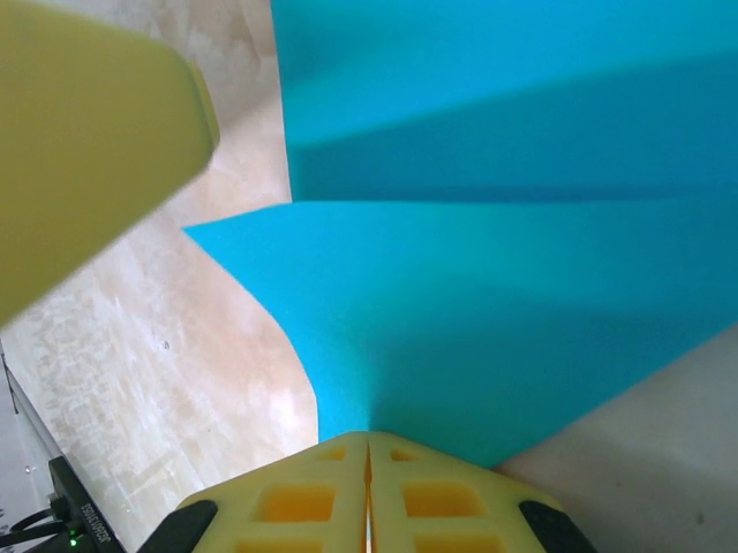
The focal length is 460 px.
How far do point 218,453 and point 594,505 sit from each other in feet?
0.402

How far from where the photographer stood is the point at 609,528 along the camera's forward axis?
6.4 centimetres

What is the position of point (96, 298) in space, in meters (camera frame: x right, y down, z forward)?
(-0.128, 0.008, 0.211)

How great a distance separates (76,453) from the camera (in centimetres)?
32.1

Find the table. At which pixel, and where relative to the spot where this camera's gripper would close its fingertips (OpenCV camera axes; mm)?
(115, 346), offset (-116, -6, 111)

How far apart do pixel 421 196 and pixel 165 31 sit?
9.6 cm

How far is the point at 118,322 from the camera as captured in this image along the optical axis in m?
0.196

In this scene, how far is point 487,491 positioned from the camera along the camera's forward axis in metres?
0.066

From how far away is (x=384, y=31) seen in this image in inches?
2.82

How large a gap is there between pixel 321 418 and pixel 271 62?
78mm

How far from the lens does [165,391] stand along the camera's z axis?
0.570ft

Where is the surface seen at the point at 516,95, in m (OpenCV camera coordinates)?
(0.020, -0.025, 0.060)

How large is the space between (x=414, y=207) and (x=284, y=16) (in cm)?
4.6

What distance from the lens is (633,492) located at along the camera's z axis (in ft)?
0.198

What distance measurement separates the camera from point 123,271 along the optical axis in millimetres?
178

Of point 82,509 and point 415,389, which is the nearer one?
point 415,389

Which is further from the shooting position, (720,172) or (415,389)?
(415,389)

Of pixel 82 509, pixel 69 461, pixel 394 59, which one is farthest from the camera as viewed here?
pixel 69 461
